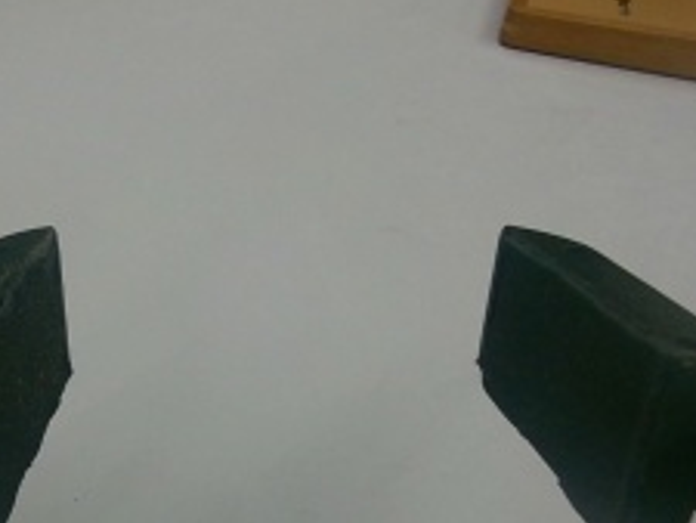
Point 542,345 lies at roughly 0.097 m from the camera.
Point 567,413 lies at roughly 0.092 m from the camera.
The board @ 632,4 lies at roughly 0.413 m from the camera.
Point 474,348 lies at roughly 0.224 m from the camera.
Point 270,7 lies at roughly 0.425 m from the camera.
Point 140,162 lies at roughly 0.280 m from the camera.
